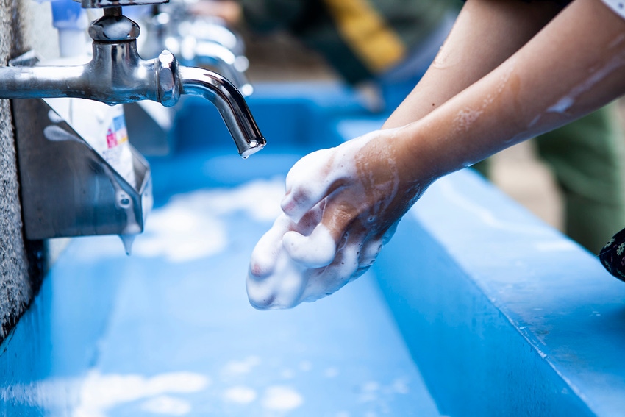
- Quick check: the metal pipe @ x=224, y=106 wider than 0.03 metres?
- No.
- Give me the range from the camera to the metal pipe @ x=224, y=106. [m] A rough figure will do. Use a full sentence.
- The camera is separated from the metal pipe @ x=224, y=106 by 0.66 metres.
